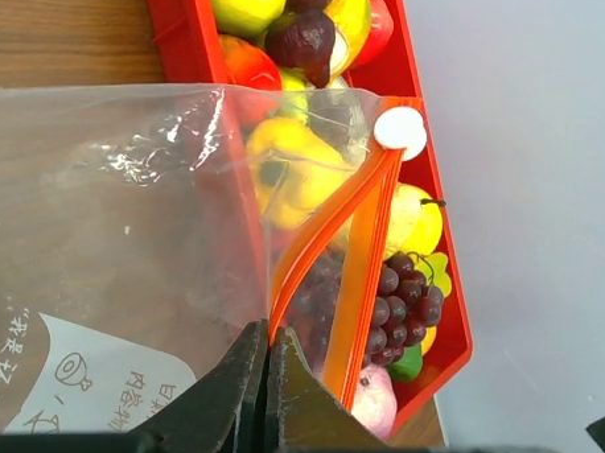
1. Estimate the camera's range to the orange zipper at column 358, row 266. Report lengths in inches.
6.3 inches.
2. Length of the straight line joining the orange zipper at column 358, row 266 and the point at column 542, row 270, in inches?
20.2 inches.
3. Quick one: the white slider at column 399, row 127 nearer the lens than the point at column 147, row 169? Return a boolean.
True
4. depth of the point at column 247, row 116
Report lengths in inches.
14.3 inches.
